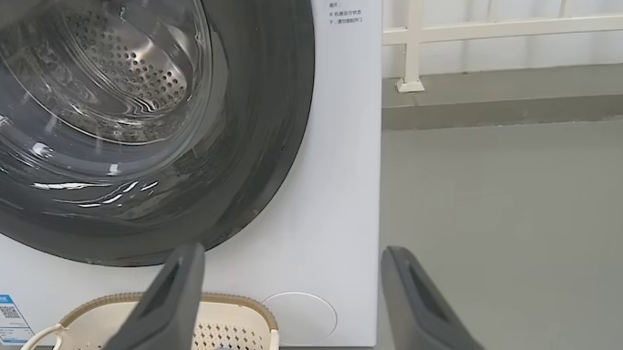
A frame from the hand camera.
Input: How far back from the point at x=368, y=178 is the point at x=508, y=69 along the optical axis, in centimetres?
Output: Approx. 86.9cm.
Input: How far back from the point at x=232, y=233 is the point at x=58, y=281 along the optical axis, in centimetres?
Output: Approx. 10.6cm.
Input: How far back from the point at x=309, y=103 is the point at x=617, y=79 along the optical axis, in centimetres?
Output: Approx. 82.9cm.
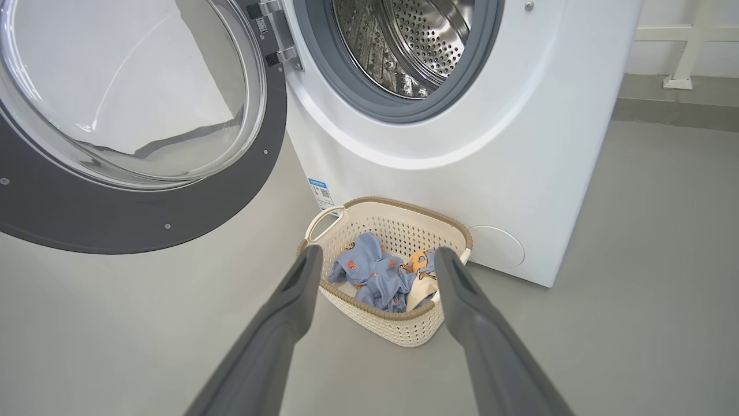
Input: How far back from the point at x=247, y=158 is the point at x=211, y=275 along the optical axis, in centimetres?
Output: Approx. 20.4cm.
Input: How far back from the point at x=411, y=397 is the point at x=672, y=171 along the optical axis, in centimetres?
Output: Approx. 23.5cm.
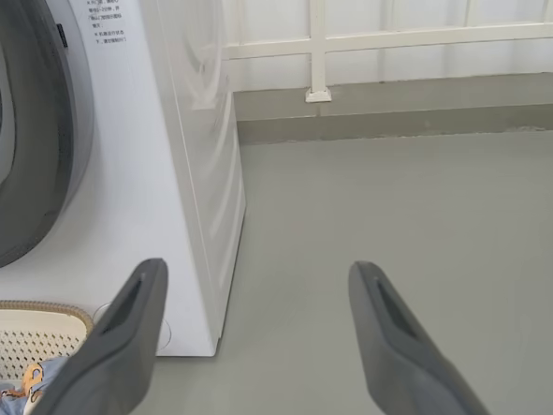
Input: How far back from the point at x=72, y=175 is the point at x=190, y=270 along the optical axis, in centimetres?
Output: Approx. 11.3cm.
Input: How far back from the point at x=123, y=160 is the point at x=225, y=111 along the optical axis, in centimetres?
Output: Approx. 26.6cm.
